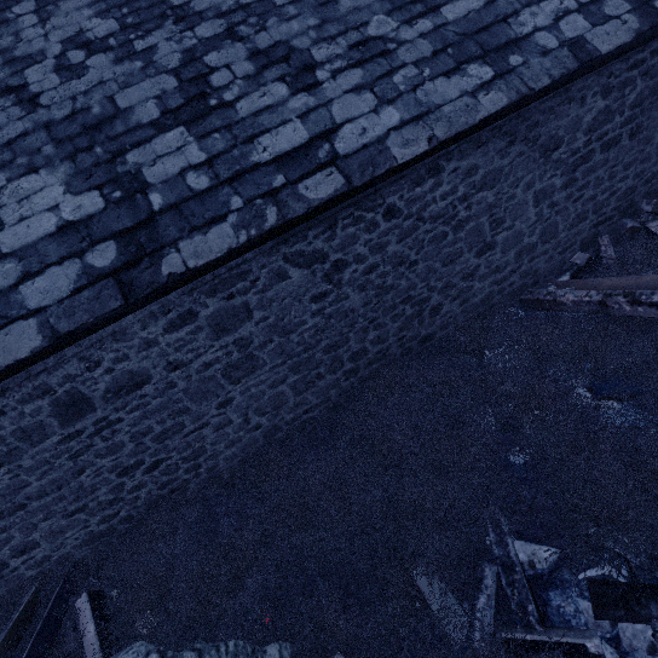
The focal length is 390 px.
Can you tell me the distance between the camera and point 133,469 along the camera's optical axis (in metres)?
4.61

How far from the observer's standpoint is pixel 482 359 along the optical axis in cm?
521

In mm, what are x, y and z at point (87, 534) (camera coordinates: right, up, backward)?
(-2872, -2447, -4800)

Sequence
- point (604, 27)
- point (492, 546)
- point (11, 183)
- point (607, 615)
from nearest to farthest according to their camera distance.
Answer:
point (607, 615) → point (492, 546) → point (11, 183) → point (604, 27)

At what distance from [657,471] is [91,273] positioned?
17.4 ft

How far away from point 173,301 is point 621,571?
14.4ft

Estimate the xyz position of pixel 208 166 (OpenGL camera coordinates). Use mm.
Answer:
(-1179, 1609, -3866)

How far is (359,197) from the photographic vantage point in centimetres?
409

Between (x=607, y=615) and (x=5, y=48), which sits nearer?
(x=607, y=615)

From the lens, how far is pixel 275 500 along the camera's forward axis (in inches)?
169

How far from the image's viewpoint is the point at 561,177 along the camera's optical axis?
4.87 metres

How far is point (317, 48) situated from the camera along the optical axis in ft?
13.7

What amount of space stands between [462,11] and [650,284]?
151 inches

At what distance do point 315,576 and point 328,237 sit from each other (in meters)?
3.33

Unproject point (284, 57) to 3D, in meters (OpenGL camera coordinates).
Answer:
(-0.47, 2.92, -4.15)

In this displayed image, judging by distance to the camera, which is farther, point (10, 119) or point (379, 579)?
point (10, 119)

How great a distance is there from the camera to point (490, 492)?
145 inches

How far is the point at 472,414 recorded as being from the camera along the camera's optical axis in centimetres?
423

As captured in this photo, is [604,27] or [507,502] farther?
[604,27]

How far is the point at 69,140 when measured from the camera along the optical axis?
397 cm

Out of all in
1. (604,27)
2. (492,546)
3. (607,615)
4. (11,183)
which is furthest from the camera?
(604,27)

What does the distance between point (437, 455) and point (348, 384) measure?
5.17 feet

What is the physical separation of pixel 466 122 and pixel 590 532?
13.0 ft
